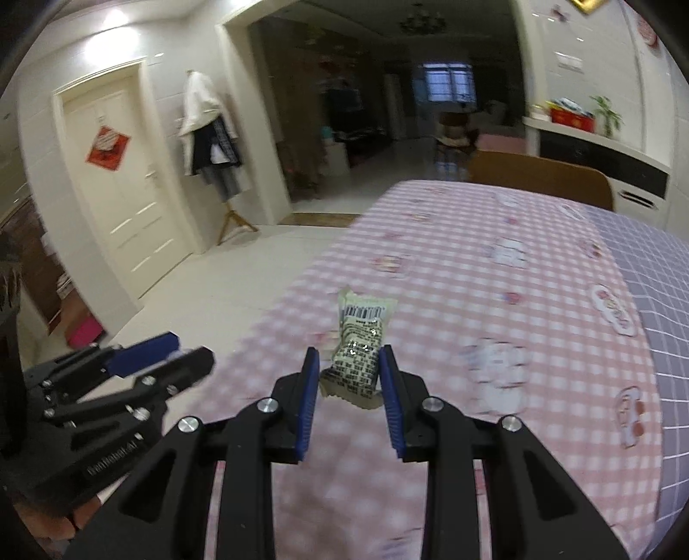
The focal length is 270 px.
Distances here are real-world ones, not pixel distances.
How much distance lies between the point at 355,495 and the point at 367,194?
276.5 cm

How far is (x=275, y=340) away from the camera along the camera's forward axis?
0.274 meters

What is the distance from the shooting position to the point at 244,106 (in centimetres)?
173.5

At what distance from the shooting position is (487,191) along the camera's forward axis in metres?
0.508

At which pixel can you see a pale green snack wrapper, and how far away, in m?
(359, 344), 0.134 m

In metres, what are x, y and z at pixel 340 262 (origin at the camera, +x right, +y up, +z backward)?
(-0.010, 0.036, -0.371)

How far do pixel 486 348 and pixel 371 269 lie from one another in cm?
18.1

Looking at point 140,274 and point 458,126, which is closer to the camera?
point 140,274

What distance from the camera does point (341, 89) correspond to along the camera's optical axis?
11.163ft

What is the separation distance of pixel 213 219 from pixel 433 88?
4.778 meters

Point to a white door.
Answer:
[124, 190]

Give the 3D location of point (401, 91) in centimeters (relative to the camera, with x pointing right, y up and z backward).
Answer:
(109.7, 401.2, -424.1)

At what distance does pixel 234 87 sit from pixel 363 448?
96.69 inches

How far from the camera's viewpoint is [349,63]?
3405 mm

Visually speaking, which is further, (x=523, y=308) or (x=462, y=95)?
(x=462, y=95)

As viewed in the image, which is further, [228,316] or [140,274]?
[140,274]

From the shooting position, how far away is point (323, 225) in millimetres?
2210

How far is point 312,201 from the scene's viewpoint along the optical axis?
9.033ft

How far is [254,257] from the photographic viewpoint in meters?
1.975
